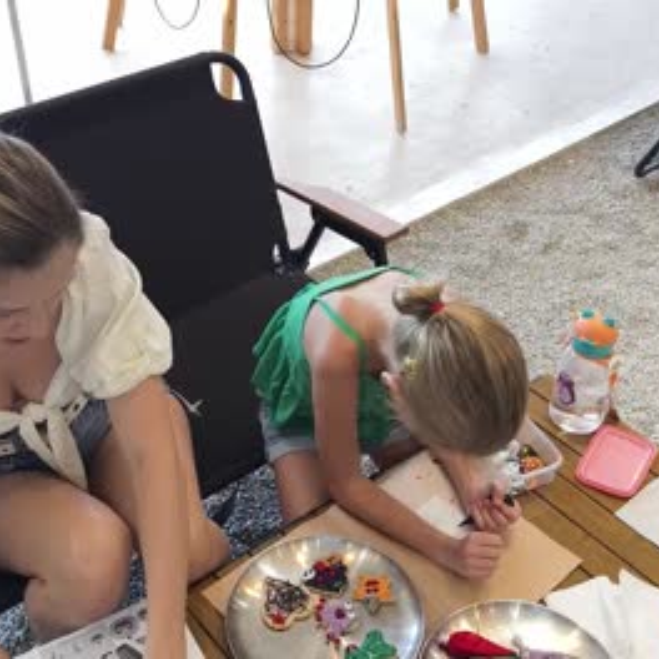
The camera sees the pink plastic case @ (615, 463) at a depth of 2.02 metres.
In camera coordinates, the spot at pixel (220, 165) has a depth of 2.45 metres.
The photo places the denim shorts @ (8, 458) at a depth of 1.96 metres.
Measured in 3D, the distance from the pink plastic case @ (615, 463) to the green tank top @ (295, 365) is 0.45 metres.
The distance separating the spot at pixel (632, 453) and the denim shorts @ (8, 458) is roughly 0.83 metres.
Relative to the camera, the green tank top @ (295, 365) sits at a depth of 2.06 metres.
Ranking the spot at pixel (540, 495) and the spot at pixel (123, 170) by depth, the farther comes out as the spot at pixel (123, 170).
